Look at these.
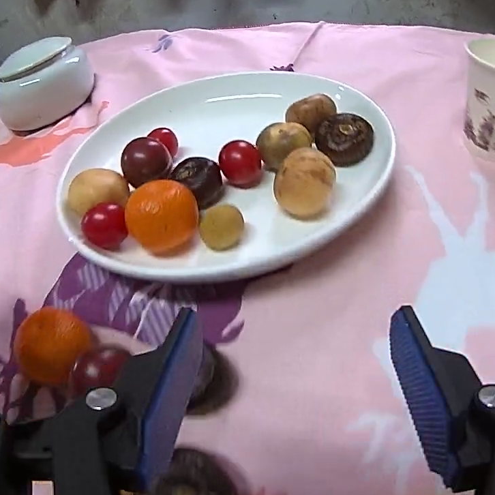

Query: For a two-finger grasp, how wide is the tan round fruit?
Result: The width across the tan round fruit works out to 38mm.
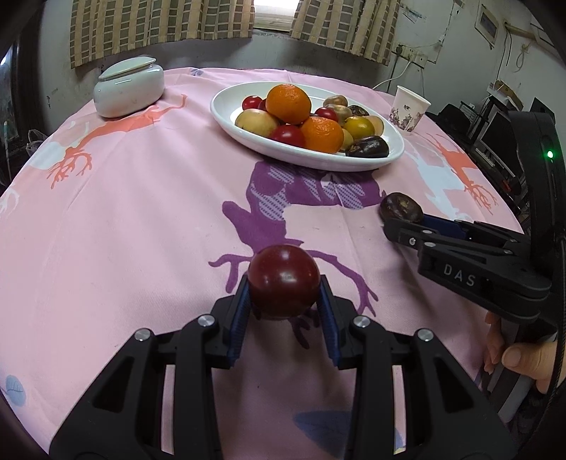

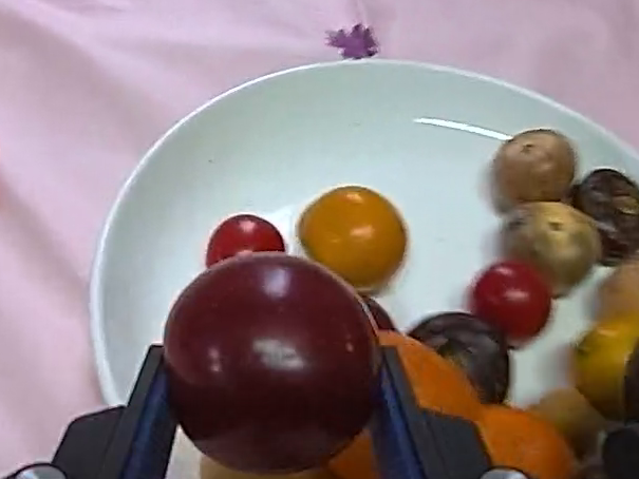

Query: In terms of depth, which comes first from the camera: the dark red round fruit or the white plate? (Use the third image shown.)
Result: Of the dark red round fruit and the white plate, the lower depth value goes to the dark red round fruit.
